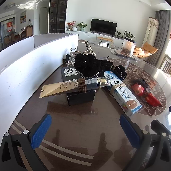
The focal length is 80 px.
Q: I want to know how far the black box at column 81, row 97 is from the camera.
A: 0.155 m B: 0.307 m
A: A
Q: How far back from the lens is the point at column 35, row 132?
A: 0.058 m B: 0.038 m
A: A
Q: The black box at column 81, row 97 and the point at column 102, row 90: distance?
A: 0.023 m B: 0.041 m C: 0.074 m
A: C
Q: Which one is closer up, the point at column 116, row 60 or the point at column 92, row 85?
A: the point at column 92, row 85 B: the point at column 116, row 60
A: A
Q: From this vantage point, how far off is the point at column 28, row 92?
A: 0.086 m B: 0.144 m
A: B
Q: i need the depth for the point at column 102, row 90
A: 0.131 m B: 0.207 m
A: B
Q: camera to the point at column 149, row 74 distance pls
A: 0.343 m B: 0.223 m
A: A
